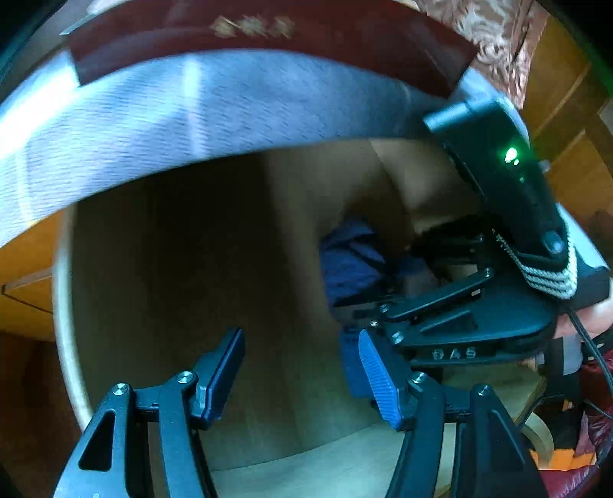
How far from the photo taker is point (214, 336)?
17.4cm

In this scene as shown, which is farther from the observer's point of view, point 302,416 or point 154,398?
point 302,416

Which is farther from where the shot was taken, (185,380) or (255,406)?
(255,406)

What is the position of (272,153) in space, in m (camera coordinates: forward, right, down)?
(0.235, -0.030, -0.123)

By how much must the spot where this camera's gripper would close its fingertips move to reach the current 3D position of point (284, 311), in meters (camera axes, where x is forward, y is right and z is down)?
(0.061, -0.013, 0.002)

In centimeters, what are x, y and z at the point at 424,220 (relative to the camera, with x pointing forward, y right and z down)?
(23.8, 14.0, -5.2)

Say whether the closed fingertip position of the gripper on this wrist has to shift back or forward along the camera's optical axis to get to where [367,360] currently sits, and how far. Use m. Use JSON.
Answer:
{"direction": "back", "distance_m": 0.031}

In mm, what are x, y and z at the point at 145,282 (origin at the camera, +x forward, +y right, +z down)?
(171, -134, 14)

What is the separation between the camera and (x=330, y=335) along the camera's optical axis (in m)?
0.193

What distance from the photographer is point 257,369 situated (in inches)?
6.81

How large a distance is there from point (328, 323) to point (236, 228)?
117mm

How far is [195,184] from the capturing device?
0.678 feet

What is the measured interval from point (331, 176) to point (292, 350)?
0.181m

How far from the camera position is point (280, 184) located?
22.5cm

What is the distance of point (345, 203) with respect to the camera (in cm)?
23.4

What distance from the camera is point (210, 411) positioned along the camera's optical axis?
0.063 metres

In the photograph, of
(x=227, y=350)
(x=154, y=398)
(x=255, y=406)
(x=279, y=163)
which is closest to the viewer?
(x=154, y=398)

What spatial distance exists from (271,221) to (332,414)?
7.13 inches

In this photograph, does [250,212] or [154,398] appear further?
[250,212]

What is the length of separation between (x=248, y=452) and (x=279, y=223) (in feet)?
0.678

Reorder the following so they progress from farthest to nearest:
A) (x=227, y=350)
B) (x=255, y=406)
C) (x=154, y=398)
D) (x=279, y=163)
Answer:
(x=279, y=163) > (x=255, y=406) > (x=227, y=350) > (x=154, y=398)

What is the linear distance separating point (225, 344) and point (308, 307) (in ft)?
0.354

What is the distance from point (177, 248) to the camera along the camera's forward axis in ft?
0.612

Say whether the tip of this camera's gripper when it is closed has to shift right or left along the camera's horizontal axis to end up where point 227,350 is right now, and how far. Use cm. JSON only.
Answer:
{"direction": "left", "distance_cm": 3.1}

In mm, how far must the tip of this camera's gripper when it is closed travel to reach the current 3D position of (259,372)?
72

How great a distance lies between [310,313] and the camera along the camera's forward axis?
0.195 m
